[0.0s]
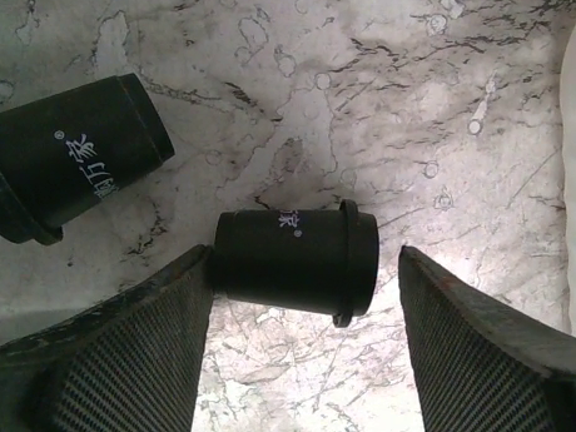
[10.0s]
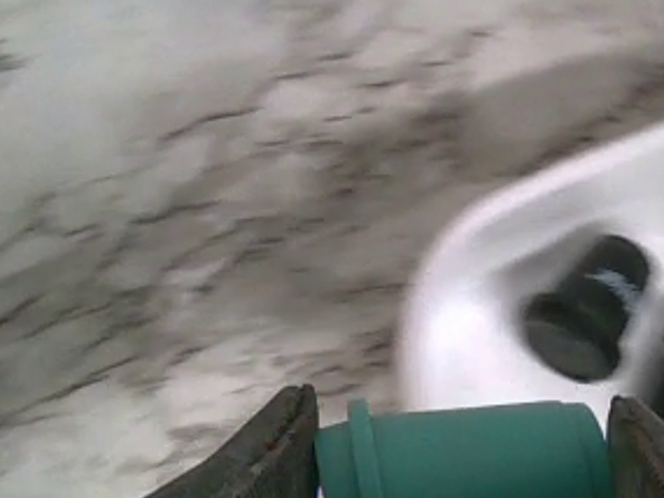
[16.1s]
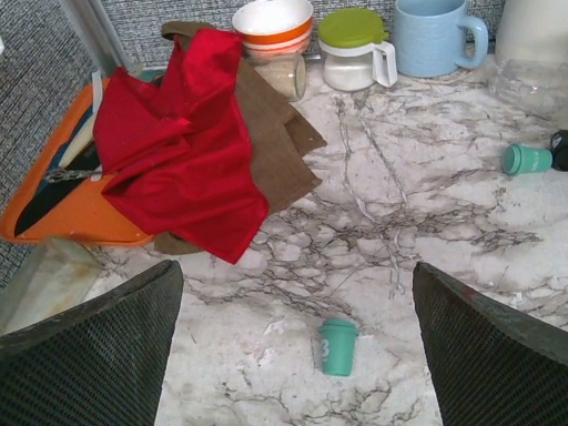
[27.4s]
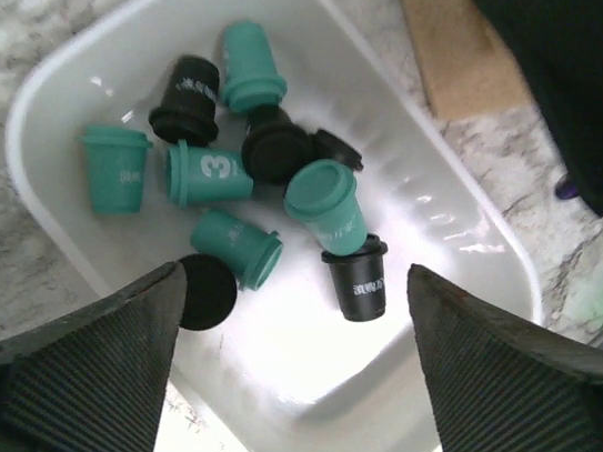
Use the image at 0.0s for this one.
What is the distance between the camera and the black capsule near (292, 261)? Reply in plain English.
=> It's about 131 mm away.
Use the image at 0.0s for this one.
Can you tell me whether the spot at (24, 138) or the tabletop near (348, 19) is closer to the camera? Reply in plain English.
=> It's the spot at (24, 138).
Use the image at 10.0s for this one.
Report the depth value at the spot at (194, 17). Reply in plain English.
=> Roughly 309 mm.
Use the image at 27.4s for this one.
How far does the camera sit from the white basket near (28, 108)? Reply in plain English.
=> The depth is 177 mm.
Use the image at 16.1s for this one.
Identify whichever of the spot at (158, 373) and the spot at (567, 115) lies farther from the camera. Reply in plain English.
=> The spot at (567, 115) sits farther back.
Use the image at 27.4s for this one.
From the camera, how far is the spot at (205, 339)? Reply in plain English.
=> 240 mm.
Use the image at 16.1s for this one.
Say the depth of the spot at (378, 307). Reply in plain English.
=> Maybe 406 mm.
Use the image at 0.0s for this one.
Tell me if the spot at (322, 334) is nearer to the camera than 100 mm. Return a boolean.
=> False
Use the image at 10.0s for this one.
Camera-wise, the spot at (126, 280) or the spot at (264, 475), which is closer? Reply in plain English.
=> Closer: the spot at (264, 475)
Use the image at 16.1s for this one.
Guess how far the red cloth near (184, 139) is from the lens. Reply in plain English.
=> Looks like 515 mm.
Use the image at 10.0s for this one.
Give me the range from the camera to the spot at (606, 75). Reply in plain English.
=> It's roughly 324 mm from the lens.
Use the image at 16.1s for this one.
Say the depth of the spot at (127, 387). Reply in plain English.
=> Looks like 105 mm.
